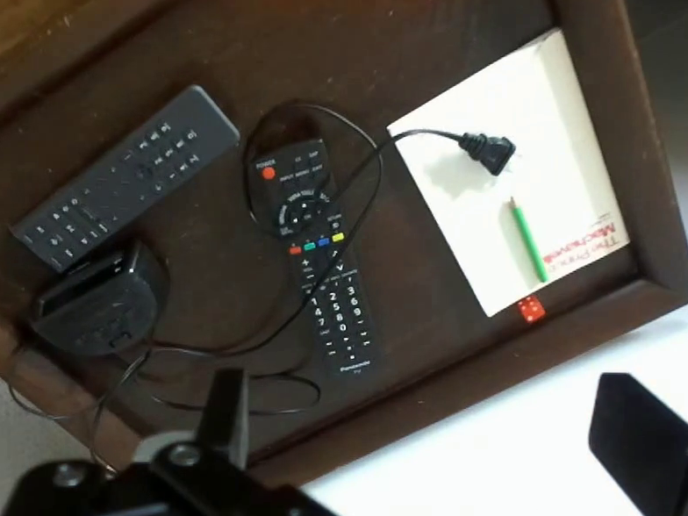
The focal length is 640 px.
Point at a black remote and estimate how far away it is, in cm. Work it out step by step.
Location: (188, 134)
Edges: (104, 155), (147, 209)
Apparent size = √((147 - 104)² + (209 - 155)²) = 69 px
Physical size ≈ 4.3 cm
Depth = focal length × physical size / apparent size = 640 × 4.3 / 69 = 39.9 cm
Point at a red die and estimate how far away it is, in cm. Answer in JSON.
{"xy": [531, 308], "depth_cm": 52.9}
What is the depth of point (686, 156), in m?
0.705
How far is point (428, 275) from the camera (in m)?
0.516
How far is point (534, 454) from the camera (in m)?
0.555
